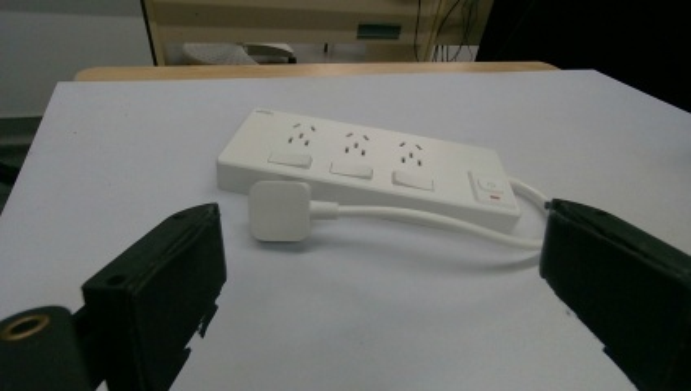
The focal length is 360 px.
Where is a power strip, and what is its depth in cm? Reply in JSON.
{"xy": [365, 166], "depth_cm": 25.5}
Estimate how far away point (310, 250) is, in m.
0.22
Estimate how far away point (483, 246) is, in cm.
24.6
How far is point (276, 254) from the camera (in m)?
0.22
